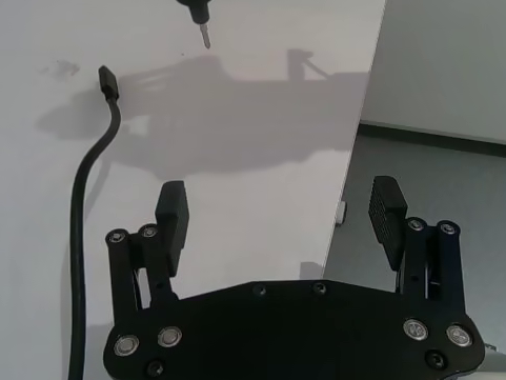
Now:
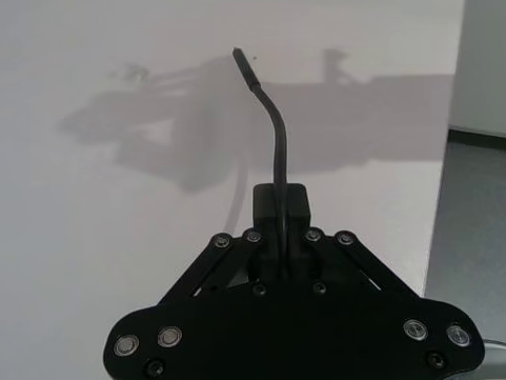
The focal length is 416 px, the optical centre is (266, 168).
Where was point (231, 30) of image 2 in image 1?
[162, 31]
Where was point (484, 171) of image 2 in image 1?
[447, 171]
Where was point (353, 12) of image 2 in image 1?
[280, 14]
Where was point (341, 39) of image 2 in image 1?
[265, 39]
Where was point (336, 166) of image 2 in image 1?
[249, 156]
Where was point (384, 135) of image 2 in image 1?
[298, 126]
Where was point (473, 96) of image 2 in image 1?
[433, 99]
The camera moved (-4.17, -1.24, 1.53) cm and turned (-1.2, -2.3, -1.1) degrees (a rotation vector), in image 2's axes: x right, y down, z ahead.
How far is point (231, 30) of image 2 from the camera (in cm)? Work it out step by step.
Same point in image 1: (162, 31)
Lens distortion: small
Corrected for the turn = (162, 31) rotated by (1.2, 2.3, 1.1) degrees = (182, 21)
Shift in x = 182 - 231 = -49 px
Pixels from centre = 182 - 266 = -84 px
Depth = (focal length × move right - pixels from centre × move ahead) / shift = (416 × (-4.17) - (-84) × 1.53) / (-49) = (-1734.72 - (-128.52)) / (-49) = -1606.2 / (-49) = 32.8 cm
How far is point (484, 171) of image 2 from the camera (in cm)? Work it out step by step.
Same point in image 1: (447, 171)
Lens distortion: small
Corrected for the turn = (447, 171) rotated by (1.2, 2.3, 1.1) degrees = (467, 166)
Shift in x = 467 - 484 = -17 px
Pixels from centre = 467 - 266 = 201 px
Depth = (focal length × move right - pixels from centre × move ahead) / shift = (416 × (-4.17) - 201 × 1.53) / (-17) = (-1734.72 - 307.53) / (-17) = -2042.25 / (-17) = 120.1 cm
